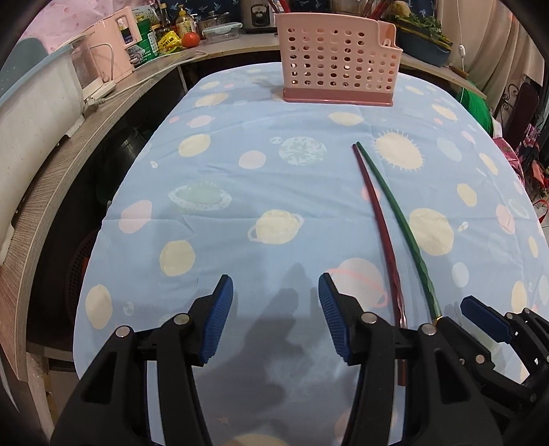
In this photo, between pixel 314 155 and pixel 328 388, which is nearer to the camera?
pixel 328 388

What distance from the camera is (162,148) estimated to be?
25.2cm

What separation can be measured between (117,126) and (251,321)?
1.794 ft

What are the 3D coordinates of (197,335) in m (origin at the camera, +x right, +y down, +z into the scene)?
(-0.030, 0.044, 0.070)

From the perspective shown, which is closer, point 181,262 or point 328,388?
point 328,388

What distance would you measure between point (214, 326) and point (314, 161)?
0.591 ft

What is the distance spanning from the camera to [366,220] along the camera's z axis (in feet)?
0.551

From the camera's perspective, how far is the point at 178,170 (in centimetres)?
22.2

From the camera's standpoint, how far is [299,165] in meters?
0.207

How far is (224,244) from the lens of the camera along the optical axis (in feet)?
0.551

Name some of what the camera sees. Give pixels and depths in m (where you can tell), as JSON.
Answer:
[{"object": "red chopstick", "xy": [377, 219], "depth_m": 0.166}, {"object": "basket", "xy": [338, 61], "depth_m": 0.219}, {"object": "wooden counter", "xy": [61, 154]}, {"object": "white appliance", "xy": [31, 113]}, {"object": "pink kettle", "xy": [109, 51]}]

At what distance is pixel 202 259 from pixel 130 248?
86 mm

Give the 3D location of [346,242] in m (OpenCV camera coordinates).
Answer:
(0.056, 0.015, 0.160)

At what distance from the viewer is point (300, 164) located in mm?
208

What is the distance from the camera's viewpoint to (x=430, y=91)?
1.085 ft

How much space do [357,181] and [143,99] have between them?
1.821ft

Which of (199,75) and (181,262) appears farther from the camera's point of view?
(199,75)

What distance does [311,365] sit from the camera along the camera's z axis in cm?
11.5
